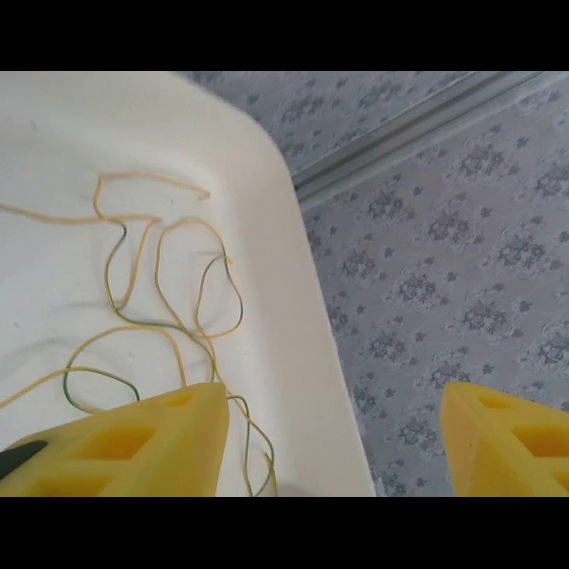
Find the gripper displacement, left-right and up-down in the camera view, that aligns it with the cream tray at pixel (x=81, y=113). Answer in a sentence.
The horizontal and vertical correction to target the cream tray at pixel (x=81, y=113) is 17.2 centimeters to the left and 4.4 centimeters up.
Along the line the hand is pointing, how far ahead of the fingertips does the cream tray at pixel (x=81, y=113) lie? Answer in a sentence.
The along-axis distance from the fingertips to the cream tray at pixel (x=81, y=113) works out to 21.2 centimeters.
